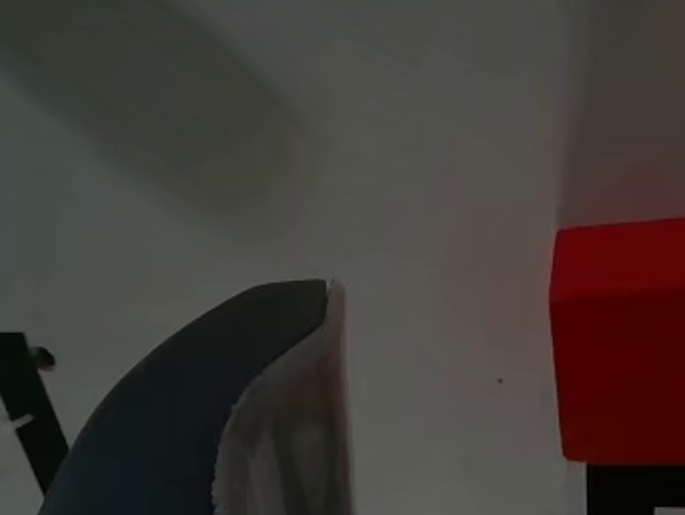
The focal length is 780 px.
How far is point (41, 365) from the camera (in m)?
0.256
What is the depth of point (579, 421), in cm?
16.3
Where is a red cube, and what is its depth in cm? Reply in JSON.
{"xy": [659, 307], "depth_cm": 14.8}
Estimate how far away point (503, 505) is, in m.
0.231
